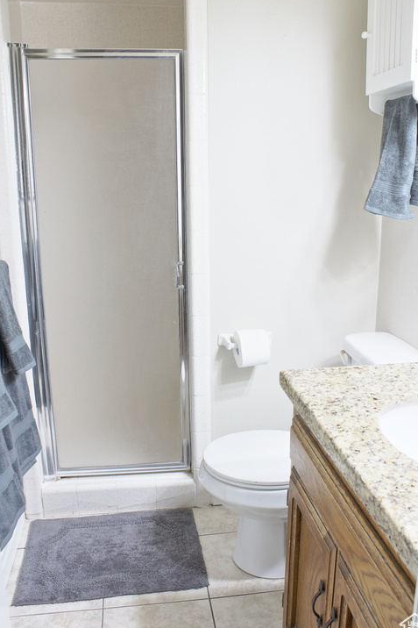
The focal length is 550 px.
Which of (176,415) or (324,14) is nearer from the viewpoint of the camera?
(324,14)

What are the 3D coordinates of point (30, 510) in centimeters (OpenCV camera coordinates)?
(-75, 82, 231)

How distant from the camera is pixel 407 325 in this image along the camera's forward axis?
6.69 feet

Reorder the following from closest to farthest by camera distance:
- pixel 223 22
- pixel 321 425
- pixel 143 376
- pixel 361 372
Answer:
1. pixel 321 425
2. pixel 361 372
3. pixel 223 22
4. pixel 143 376

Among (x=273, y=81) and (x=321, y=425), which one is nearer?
(x=321, y=425)

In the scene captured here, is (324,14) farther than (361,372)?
Yes

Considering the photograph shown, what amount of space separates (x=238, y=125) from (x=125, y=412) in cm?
131

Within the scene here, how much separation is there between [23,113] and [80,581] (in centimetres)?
174

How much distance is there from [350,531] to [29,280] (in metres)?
1.67

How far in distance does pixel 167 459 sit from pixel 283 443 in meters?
0.67

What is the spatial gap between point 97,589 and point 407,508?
1424 mm

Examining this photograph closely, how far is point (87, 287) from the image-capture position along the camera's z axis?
2327 millimetres

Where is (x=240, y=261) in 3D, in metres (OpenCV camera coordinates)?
(0.13, -0.21, 2.21)

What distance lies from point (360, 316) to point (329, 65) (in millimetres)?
1005

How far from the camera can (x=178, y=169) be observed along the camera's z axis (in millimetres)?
2228

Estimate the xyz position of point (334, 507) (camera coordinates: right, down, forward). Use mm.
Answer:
(246, 379, 1073)

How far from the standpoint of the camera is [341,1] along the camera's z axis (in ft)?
6.75

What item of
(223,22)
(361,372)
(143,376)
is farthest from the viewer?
(143,376)

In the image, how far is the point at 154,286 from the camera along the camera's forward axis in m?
2.33

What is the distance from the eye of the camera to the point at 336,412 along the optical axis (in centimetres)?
117

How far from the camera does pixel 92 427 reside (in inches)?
96.1

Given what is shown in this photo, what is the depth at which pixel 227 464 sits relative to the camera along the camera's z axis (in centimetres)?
187

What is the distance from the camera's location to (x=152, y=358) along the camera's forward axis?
240cm
